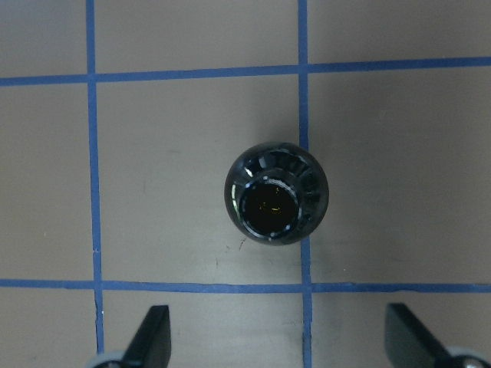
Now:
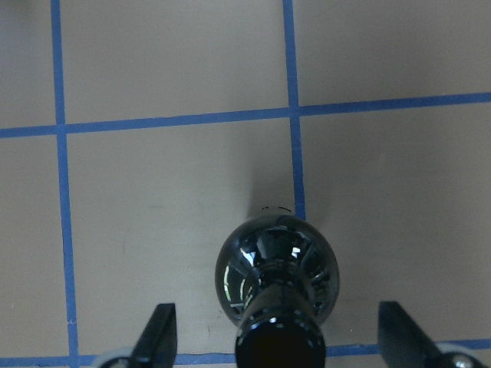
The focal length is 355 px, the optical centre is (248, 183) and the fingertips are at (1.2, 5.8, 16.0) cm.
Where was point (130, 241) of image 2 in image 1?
[150, 183]
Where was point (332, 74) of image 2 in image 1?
[341, 34]
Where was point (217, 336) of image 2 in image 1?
[224, 269]
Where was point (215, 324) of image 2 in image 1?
[223, 258]
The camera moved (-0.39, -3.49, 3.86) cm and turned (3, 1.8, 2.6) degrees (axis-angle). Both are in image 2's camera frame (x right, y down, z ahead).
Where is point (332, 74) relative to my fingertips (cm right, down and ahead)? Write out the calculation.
In image 1: (341, 34)
Lens distortion: small
With the camera's turn undone = (341, 34) rotated by (-3, -1.8, -2.6) degrees = (321, 53)
Parallax in y = 53 - 74 = -21 px
Pixels from centre = 53 - 183 = -130 px
Depth = (focal length * move down - pixels from centre * move ahead) / parallax = (355 * (-3.49) - (-130) * 3.86) / (-21) = (-1238.95 - (-501.8)) / (-21) = -737.15 / (-21) = 35.1 cm
Right of the camera = (x - centre x) * depth / focal length = (332 - 248) * 35.1 / 355 = 8.3 cm
Down from the camera = (y - centre y) * depth / focal length = (74 - 183) * 35.1 / 355 = -10.8 cm
Offset = (right, down, depth) - fingertips = (8.3, -10.8, 35.1) - (1.2, 5.8, 16.0) = (7.1, -16.6, 19.1) cm
Between the fingers? no
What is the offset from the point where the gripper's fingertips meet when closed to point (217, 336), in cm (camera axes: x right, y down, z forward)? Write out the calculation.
In image 1: (224, 269)
Lens distortion: small
With the camera's turn undone = (224, 269) rotated by (-3, -1.8, -2.6) degrees = (217, 290)
Parallax in y = 290 - 336 = -46 px
Pixels from centre = 290 - 183 = 107 px
Depth = (focal length * move down - pixels from centre * move ahead) / parallax = (355 * (-3.49) - 107 * 3.86) / (-46) = (-1238.95 - 413.02) / (-46) = -1651.97 / (-46) = 35.9 cm
Right of the camera = (x - centre x) * depth / focal length = (217 - 248) * 35.9 / 355 = -3.1 cm
Down from the camera = (y - centre y) * depth / focal length = (336 - 183) * 35.9 / 355 = 15.5 cm
Offset = (right, down, depth) - fingertips = (-3.1, 15.5, 35.9) - (1.2, 5.8, 16.0) = (-4.3, 9.7, 19.9) cm
Between the fingers? no
